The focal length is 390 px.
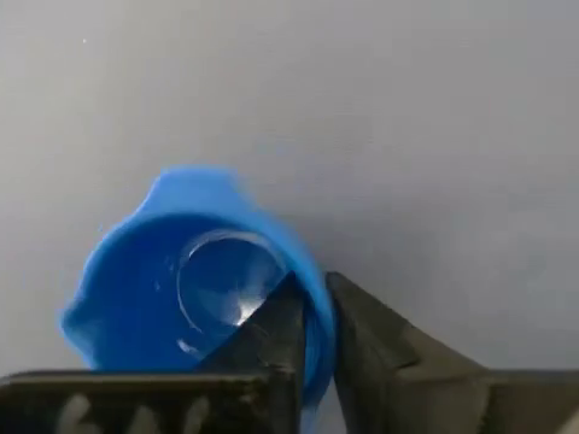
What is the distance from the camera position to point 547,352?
0.112 meters

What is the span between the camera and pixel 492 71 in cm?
10.5

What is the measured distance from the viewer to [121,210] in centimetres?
12.9

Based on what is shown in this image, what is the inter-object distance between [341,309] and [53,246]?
109 millimetres

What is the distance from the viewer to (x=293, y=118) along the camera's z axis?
0.116 m

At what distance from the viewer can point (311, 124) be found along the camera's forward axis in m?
0.115

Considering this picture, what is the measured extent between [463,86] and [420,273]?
0.053 m

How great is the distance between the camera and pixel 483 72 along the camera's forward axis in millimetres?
105

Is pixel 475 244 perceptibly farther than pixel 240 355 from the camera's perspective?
Yes

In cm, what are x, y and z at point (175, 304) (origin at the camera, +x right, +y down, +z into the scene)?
(-3.6, 2.7, 12.1)

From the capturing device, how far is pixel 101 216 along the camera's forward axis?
0.131m

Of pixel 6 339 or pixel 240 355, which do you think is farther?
pixel 6 339

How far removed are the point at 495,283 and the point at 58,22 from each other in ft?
0.517

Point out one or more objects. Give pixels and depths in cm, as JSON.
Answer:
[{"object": "blue cup", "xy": [192, 289], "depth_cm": 12.2}]

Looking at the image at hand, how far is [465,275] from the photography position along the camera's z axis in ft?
0.370

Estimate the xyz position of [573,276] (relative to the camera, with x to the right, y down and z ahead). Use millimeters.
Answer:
(78, 16, 108)

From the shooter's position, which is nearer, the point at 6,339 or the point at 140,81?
the point at 140,81

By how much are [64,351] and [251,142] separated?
104 millimetres
